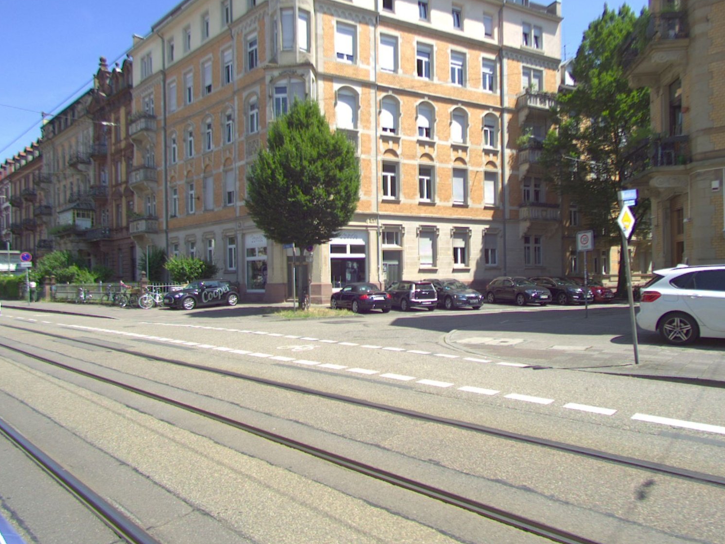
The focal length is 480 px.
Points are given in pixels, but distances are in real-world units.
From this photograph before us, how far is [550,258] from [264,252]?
2011cm

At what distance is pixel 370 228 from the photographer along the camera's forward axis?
2839 cm

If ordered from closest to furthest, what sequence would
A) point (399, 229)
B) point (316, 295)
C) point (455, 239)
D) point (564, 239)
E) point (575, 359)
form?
point (575, 359) < point (316, 295) < point (399, 229) < point (455, 239) < point (564, 239)

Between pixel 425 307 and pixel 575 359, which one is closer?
pixel 575 359

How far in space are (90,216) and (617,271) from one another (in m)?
46.7

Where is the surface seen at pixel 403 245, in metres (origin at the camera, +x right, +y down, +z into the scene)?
(2.50, -1.54, 29.54)

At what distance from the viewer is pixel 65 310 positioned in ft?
91.6

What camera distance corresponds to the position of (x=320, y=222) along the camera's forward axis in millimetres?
20766

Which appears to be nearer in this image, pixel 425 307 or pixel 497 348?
pixel 497 348

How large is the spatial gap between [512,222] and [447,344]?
77.2 ft

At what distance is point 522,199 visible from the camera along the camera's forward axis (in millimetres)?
33568

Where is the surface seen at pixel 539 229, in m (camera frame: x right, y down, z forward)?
(12.65, -2.90, 34.24)

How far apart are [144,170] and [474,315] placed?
27902 mm

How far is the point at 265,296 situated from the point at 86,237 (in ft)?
89.5

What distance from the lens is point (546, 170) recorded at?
30249mm

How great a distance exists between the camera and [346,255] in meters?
32.6

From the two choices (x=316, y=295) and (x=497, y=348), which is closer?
(x=497, y=348)

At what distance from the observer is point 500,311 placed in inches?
928

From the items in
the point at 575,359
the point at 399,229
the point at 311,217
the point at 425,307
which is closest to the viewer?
the point at 575,359

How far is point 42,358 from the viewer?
31.8 ft

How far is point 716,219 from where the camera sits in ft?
44.3

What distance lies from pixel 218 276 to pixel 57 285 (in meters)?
15.5

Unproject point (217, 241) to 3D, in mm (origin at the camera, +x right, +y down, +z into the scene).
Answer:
(-9317, -1894, 31456)
